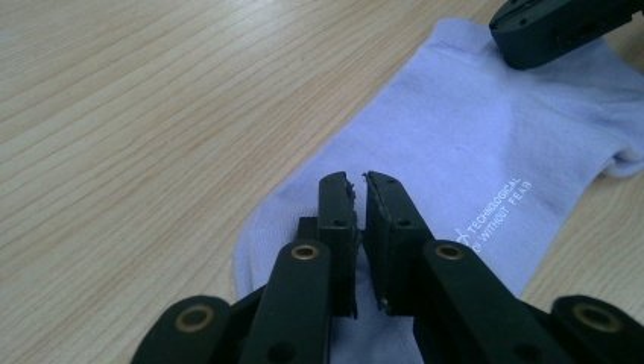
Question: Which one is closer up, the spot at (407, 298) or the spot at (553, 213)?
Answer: The spot at (407, 298).

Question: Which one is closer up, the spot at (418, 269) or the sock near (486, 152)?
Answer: The spot at (418, 269).

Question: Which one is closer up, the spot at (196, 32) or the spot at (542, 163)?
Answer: The spot at (542, 163).

